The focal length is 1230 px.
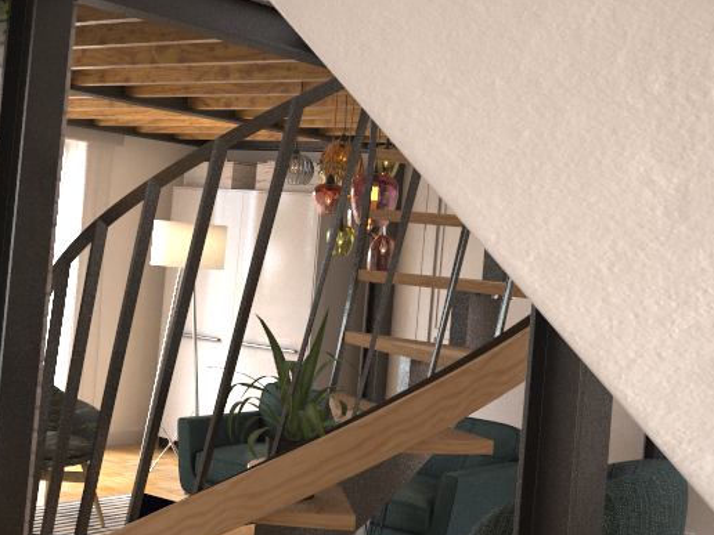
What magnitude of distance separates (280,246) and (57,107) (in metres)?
5.03

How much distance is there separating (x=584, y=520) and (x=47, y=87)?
2117 mm

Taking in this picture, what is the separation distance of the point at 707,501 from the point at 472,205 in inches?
6.1

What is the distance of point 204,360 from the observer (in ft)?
30.1

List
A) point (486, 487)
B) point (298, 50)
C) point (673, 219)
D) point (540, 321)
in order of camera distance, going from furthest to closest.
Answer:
1. point (486, 487)
2. point (298, 50)
3. point (540, 321)
4. point (673, 219)

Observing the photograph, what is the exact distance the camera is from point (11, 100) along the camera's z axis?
376 cm

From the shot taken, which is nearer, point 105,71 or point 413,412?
point 413,412

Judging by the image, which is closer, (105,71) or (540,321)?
(540,321)

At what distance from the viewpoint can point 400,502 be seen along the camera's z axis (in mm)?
6167

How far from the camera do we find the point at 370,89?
557 millimetres

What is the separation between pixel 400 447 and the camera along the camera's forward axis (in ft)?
11.5

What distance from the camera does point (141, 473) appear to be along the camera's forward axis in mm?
3680

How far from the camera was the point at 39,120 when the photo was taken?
3.69 metres

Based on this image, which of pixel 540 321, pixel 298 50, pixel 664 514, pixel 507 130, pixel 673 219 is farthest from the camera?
pixel 298 50

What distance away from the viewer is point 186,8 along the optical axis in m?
4.18

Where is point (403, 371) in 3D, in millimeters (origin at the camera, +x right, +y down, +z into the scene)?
(154, 341, 4065)

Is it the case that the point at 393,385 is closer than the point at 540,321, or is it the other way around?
the point at 540,321

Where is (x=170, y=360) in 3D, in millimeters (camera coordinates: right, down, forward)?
(-545, 271, 3653)

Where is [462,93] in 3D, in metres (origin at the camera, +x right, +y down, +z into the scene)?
(0.05, -0.08, 0.53)

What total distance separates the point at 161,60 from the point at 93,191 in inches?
152

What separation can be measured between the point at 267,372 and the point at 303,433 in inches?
197

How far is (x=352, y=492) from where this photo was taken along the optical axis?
399 centimetres

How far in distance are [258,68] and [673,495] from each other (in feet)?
8.86
